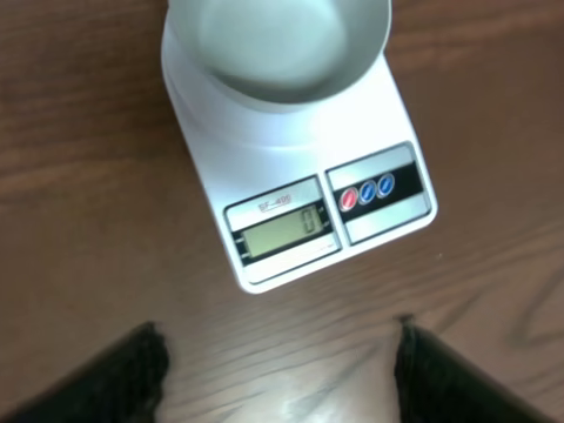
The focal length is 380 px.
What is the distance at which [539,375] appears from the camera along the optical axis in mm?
294

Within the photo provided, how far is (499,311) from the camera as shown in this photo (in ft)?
0.964

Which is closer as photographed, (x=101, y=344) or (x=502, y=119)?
(x=101, y=344)

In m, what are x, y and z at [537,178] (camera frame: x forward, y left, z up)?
(0.309, -0.209, 0.027)

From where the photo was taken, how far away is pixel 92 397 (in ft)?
0.197

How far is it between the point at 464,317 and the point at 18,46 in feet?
1.229

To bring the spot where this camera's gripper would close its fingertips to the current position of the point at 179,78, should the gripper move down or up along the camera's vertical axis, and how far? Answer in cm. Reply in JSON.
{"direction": "up", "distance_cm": 11.4}

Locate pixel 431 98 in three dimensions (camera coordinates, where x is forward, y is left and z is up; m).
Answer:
(0.301, -0.118, 0.090)

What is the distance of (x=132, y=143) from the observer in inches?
10.38

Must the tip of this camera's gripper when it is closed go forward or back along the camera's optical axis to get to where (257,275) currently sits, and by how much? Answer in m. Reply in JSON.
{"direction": "forward", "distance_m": 0.157}

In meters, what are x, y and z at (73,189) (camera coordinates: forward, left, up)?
(0.255, 0.140, 0.015)

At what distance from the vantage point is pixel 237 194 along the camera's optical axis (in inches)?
9.81

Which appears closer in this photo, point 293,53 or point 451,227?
point 293,53

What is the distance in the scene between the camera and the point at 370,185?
266 mm

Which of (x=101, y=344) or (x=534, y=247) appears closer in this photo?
(x=101, y=344)

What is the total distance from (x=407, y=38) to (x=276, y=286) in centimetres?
21.9

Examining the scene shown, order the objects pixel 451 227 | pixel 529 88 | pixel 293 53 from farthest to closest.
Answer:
pixel 529 88
pixel 451 227
pixel 293 53

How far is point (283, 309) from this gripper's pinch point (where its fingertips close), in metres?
0.177

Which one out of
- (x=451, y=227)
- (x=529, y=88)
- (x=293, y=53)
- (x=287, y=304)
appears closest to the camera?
(x=293, y=53)

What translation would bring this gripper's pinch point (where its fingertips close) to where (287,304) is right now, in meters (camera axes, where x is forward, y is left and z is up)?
(0.174, -0.004, -0.032)

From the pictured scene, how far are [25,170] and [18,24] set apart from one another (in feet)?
0.336

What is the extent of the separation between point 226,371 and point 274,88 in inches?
7.52

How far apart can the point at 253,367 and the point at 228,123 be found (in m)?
0.164

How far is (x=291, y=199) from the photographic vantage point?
10.07 inches

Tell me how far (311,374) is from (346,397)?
0.030 meters

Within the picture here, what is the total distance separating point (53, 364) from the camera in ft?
0.800

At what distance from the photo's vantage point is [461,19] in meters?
0.312
